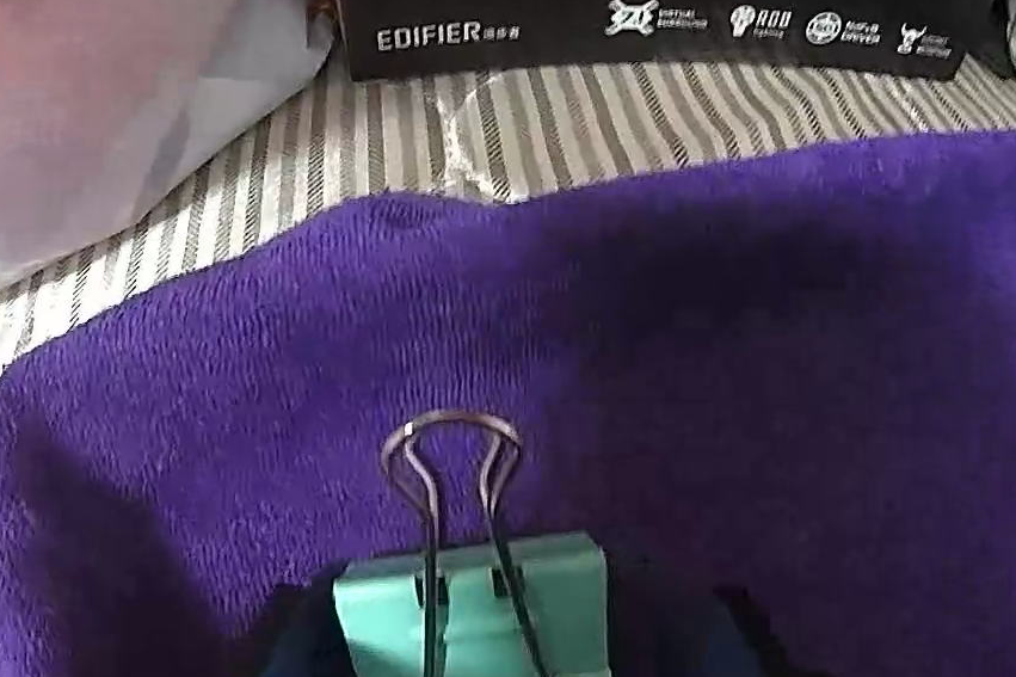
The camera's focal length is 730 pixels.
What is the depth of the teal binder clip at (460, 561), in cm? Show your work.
True span ≈ 3.9 cm
Opposite edges: (342, 573), (600, 548)
Span in pixels = sqrt((600 - 342)^2 + (573 - 548)^2) = 259 px
Depth = focal length * true span / span in pixels = 730 * 3.9 / 259 = 11.0 cm
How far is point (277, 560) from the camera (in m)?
0.124
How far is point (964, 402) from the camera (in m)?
0.144
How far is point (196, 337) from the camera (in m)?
0.115
